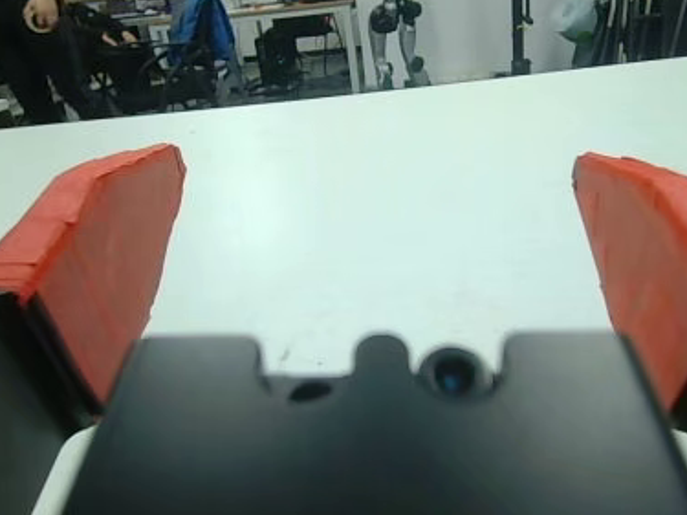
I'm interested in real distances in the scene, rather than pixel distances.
The straight-line distance between the spot at pixel (680,138) and the spot at pixel (118,189) is 0.41 m.
The direct distance between the spot at pixel (649,209) and the spot at pixel (534,154) works out to 0.33 m.
From the viewpoint of this photo, the spot at pixel (649,209) is 0.09 m away.
Depth-wise, of the spot at pixel (464,380) and the spot at pixel (213,244), the nearer is the spot at pixel (464,380).
The distance from the camera to the spot at pixel (118,189) is 0.11 m.
Relative to the camera, the spot at pixel (6,197) sits at a depth of 0.51 m.
